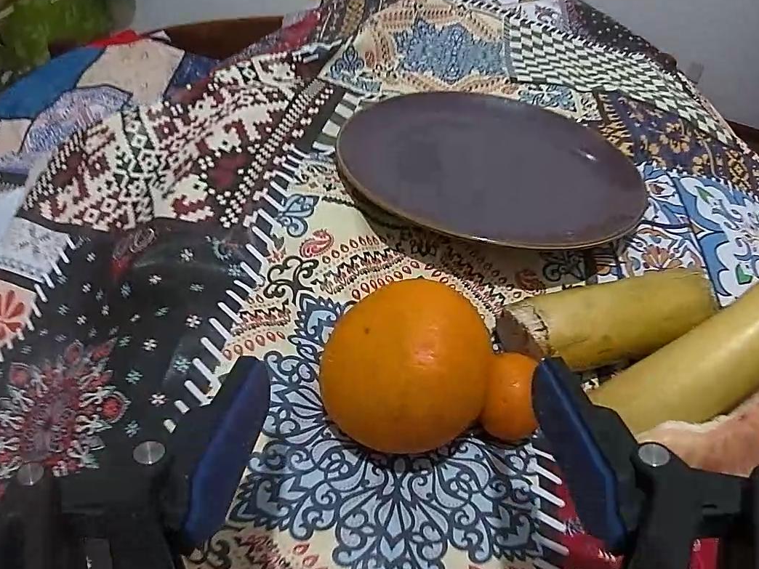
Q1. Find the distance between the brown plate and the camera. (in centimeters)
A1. 27.7

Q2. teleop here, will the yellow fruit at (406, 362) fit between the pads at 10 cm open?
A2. yes

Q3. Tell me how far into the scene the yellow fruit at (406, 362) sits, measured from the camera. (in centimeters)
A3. 13.2

